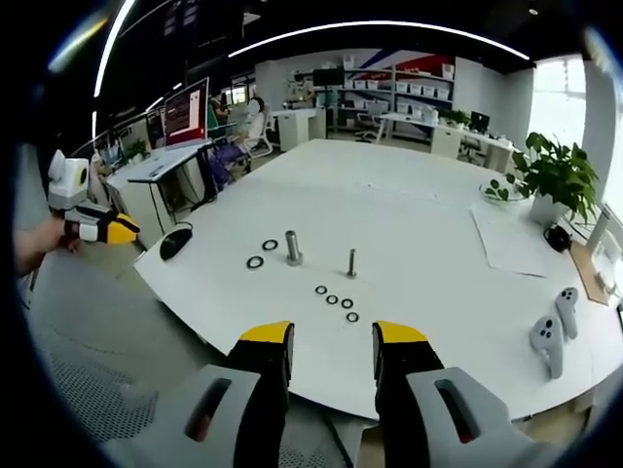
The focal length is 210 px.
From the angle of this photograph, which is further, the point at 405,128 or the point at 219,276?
the point at 405,128

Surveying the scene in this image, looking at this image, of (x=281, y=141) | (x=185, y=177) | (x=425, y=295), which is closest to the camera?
(x=425, y=295)

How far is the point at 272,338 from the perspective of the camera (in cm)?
8.2

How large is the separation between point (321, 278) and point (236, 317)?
0.161 meters

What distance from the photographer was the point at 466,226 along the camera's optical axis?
1.483ft

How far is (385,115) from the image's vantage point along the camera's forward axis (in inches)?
111.21

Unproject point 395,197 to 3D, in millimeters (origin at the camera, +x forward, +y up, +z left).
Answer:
(574, 105, -208)

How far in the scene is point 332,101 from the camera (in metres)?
3.473

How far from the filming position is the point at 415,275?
0.344 metres

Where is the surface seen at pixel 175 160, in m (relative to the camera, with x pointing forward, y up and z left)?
(0.504, 0.235, 0.480)

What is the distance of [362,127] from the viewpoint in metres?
4.514

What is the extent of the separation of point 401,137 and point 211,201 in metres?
4.930

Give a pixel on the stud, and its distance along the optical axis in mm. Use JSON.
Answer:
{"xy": [351, 263], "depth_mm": 332}

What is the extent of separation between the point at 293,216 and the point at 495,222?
59.4 cm

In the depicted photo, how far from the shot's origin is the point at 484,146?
9.649 feet

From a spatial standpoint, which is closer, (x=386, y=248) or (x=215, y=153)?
(x=386, y=248)

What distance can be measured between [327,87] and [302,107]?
966mm

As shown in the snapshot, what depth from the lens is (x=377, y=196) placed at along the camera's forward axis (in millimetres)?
579
